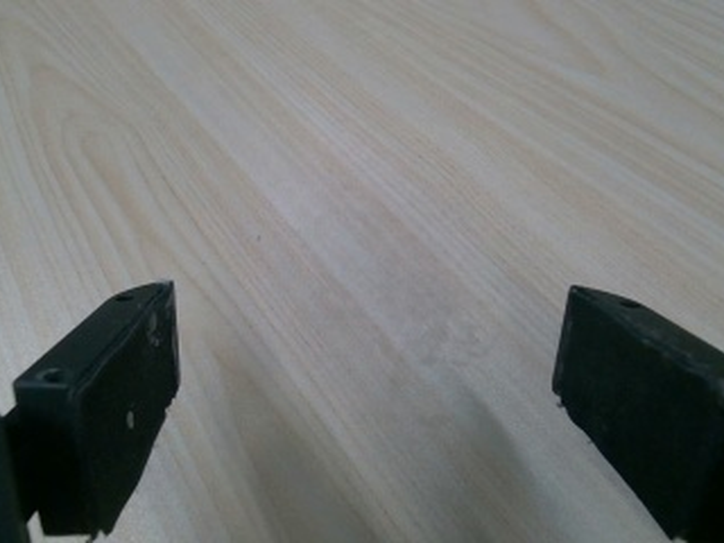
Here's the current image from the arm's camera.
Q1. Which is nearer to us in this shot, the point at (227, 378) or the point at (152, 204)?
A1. the point at (227, 378)

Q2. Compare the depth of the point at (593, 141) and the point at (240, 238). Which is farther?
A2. the point at (593, 141)

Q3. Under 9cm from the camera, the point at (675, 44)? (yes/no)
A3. no

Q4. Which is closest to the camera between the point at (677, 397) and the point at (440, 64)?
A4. the point at (677, 397)

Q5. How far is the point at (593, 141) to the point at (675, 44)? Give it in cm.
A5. 6.4cm

